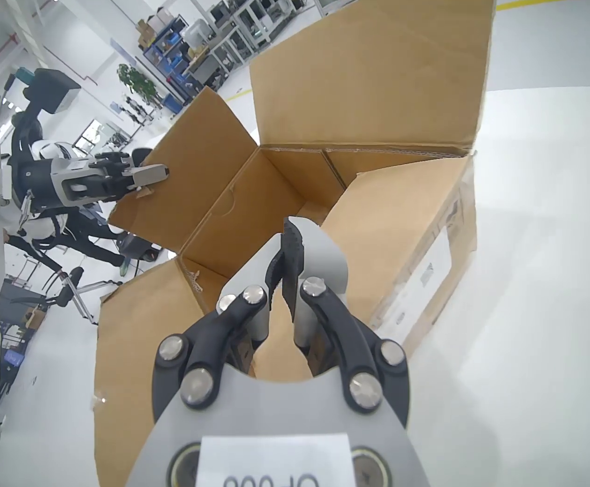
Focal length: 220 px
Of point <92, 57> and point <443, 89>, the camera is farther from point <92, 57>.
Of point <117, 114> and point <187, 455>, the one in front from the camera's view is point <187, 455>.
Going straight from point <196, 85> to point <117, 114> covers 214.0 cm.
